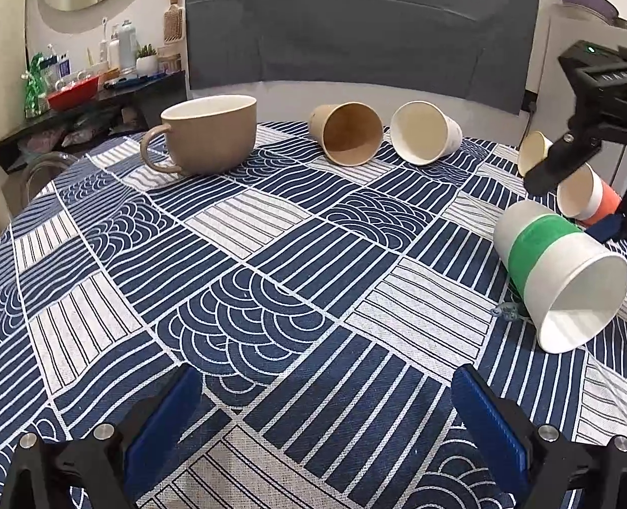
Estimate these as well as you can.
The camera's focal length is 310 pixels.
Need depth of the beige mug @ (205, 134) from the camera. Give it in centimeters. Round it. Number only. 26
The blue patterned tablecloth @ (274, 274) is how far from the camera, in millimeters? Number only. 189
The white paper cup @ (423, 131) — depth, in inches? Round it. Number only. 13
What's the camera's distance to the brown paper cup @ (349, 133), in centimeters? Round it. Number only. 33
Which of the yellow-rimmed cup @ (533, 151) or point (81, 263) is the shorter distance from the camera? point (81, 263)
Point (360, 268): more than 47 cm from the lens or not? no
